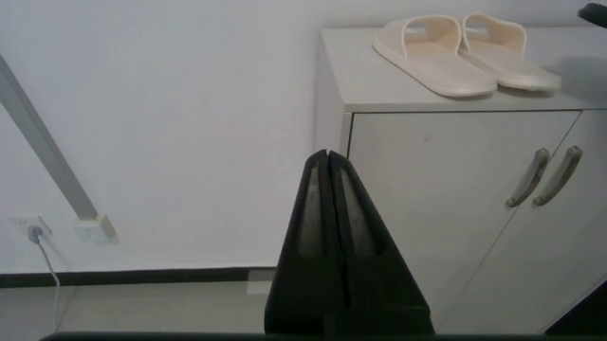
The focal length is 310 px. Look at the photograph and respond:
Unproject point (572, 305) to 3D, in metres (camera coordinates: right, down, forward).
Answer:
(0.612, 0.296, 0.676)

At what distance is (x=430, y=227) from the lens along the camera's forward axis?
467mm

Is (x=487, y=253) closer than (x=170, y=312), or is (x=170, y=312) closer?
(x=487, y=253)

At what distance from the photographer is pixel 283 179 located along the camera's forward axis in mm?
772

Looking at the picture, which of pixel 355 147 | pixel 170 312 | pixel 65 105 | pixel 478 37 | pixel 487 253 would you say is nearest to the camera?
pixel 355 147

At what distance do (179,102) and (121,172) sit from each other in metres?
0.25

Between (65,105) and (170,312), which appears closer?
(65,105)

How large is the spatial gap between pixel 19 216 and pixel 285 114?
0.77 m

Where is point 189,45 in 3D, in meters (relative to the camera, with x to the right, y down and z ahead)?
(-0.210, -0.243, 0.578)

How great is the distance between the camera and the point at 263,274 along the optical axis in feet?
3.33

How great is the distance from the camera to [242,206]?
0.82m

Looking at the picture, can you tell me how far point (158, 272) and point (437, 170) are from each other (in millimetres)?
912

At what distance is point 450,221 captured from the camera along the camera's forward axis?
0.46 metres

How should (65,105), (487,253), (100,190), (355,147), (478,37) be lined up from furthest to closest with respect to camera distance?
(100,190) → (65,105) → (487,253) → (478,37) → (355,147)

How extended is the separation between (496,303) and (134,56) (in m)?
0.90

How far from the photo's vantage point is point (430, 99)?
33.2 centimetres

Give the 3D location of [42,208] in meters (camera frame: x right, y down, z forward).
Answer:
(-0.677, 0.092, 0.798)

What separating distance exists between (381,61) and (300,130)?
0.29 m

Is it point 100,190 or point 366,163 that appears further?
point 100,190

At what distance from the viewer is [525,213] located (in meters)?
0.46

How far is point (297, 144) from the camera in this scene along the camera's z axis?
71.1 centimetres

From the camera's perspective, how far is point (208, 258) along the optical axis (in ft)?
3.14

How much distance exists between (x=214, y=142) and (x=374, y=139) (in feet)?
1.47
